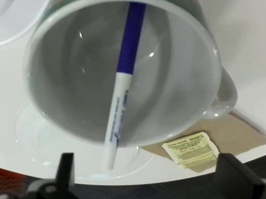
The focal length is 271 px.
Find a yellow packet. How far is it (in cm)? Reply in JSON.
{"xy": [192, 150], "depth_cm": 34.3}
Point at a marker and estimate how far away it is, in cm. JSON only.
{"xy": [125, 79], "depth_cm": 18.8}
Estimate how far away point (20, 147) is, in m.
0.384
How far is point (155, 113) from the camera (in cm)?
21.5
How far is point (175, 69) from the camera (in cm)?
20.6
